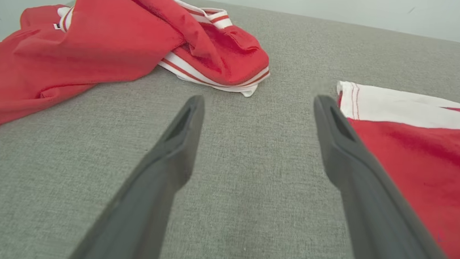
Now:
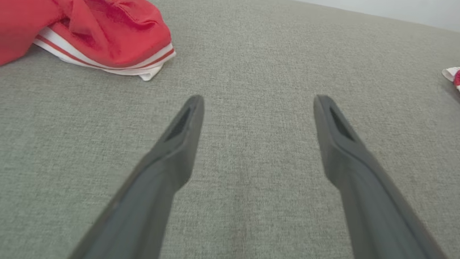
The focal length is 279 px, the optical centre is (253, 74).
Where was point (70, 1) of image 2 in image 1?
[195, 31]
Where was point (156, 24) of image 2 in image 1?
[257, 49]
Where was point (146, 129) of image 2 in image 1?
[253, 137]
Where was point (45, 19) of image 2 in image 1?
[171, 44]
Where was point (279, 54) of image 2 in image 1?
[353, 76]
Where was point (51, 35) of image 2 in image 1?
[172, 57]
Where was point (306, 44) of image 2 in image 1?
[376, 67]
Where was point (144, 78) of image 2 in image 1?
[245, 95]
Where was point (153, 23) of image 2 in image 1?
[255, 48]
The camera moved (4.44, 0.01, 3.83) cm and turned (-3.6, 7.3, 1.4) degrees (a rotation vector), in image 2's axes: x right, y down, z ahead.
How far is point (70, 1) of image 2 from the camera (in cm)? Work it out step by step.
Match in image 1: (195, 31)
Lens distortion: small
Without the rotation = (195, 31) rotated by (3.6, -7.3, -1.4) degrees = (154, 13)
Disparity in x = 154 − 70 = 84 px
Pixels from centre = 154 − 253 = -99 px
Depth = (focal length × move right − pixels from centre × move ahead) / disparity = (279 × 4.44 − (-99) × 3.83) / 84 = (1238.76 − (-379.17)) / 84 = 1617.93 / 84 = 19.3 cm
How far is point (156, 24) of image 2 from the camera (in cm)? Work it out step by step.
Match in image 1: (257, 49)
Lens distortion: small
Without the rotation = (257, 49) rotated by (3.6, -7.3, -1.4) degrees = (220, 31)
Disparity in x = 220 − 156 = 64 px
Pixels from centre = 220 − 253 = -33 px
Depth = (focal length × move right − pixels from centre × move ahead) / disparity = (279 × 4.44 − (-33) × 3.83) / 64 = (1238.76 − (-126.39)) / 64 = 1365.15 / 64 = 21.3 cm
